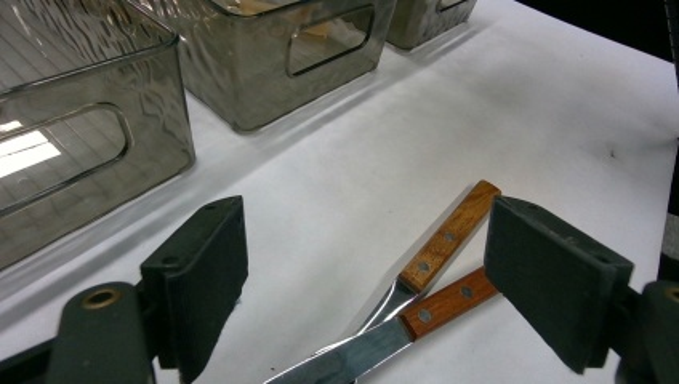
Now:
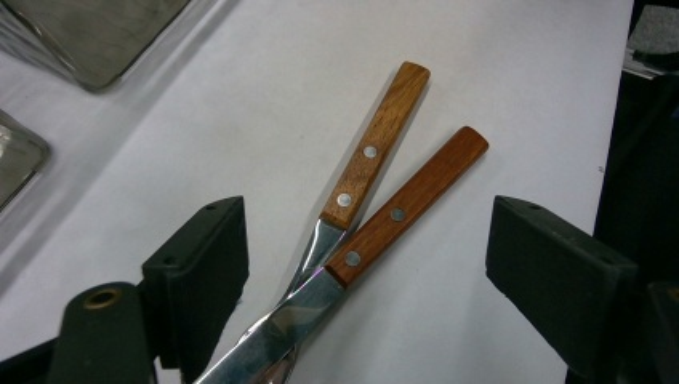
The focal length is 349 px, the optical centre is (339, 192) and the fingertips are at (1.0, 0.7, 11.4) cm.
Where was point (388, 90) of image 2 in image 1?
[466, 196]
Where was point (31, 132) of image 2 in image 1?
[189, 144]
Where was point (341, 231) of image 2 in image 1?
[415, 292]
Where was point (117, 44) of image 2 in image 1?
[266, 105]
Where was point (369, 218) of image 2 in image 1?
[440, 288]
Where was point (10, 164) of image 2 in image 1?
[166, 161]
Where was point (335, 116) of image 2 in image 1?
[419, 203]
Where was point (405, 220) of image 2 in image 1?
[472, 299]
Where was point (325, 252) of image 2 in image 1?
[400, 304]
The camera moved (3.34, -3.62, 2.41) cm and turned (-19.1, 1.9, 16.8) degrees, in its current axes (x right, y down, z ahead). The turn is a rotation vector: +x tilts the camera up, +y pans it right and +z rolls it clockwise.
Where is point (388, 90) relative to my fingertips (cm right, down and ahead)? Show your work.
In image 1: (466, 196)
Lens distortion: small
Without the rotation = (466, 196) rotated by (19.1, -1.9, -16.8) degrees = (439, 39)
Disparity in x = 439 − 388 = 51 px
Pixels from centre = 439 − 339 = 100 px
Depth = (focal length × move right − pixels from centre × move ahead) ÷ disparity = (349 × 3.34 − 100 × 2.41) ÷ 51 = (1165.66 − 241) ÷ 51 = 924.66 ÷ 51 = 18.1 cm
Right of the camera = (x − centre x) × depth ÷ focal length = (388 − 339) × 18.1 ÷ 349 = 2.5 cm
Down from the camera = (y − centre y) × depth ÷ focal length = (90 − 192) × 18.1 ÷ 349 = -5.3 cm
From the fingertips = (right, down, depth) − fingertips = (2.5, -5.3, 18.1) − (1.0, 0.7, 11.4) = (1.5, -6.0, 6.7) cm
Would the fingertips close on that exact spot? no
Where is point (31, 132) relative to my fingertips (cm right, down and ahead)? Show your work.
In image 1: (189, 144)
Lens distortion: small
Without the rotation = (189, 144) rotated by (19.1, -1.9, -16.8) degrees = (135, 70)
Disparity in x = 135 − 31 = 104 px
Pixels from centre = 135 − 339 = -204 px
Depth = (focal length × move right − pixels from centre × move ahead) ÷ disparity = (349 × 3.34 − (-204) × 2.41) ÷ 104 = (1165.66 − (-491.64)) ÷ 104 = 1657.3 ÷ 104 = 15.9 cm
Right of the camera ≈ -14.2 cm
Down from the camera ≈ -2.8 cm
From the fingertips = (right, down, depth) − fingertips = (-14.2, -2.8, 15.9) − (1.0, 0.7, 11.4) = (-15.2, -3.5, 4.5) cm
Would the fingertips close on that exact spot? no
